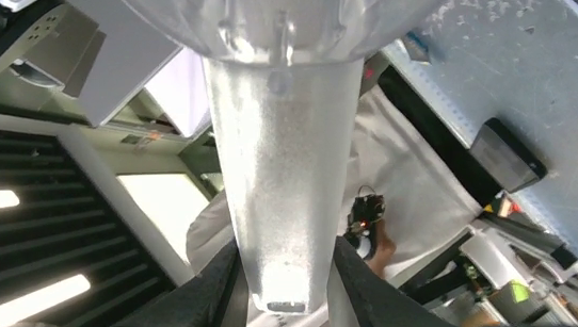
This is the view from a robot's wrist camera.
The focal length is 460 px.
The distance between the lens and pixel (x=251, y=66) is 7cm.
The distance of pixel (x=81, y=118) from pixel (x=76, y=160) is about 61cm.
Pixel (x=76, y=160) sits 432cm from the camera.
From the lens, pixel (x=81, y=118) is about 473cm away.
